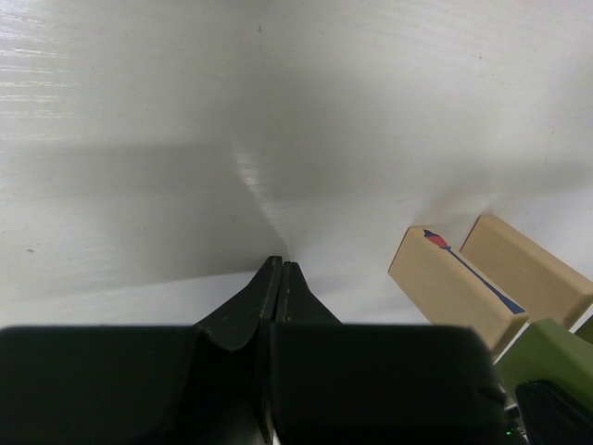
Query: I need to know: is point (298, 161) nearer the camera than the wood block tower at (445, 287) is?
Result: yep
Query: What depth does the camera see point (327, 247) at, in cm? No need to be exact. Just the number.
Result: 16
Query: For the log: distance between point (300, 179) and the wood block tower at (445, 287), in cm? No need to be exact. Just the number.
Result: 8
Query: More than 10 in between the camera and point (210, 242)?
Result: nope
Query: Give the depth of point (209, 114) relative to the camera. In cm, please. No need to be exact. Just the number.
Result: 11
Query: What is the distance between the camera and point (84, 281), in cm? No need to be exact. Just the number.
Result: 12
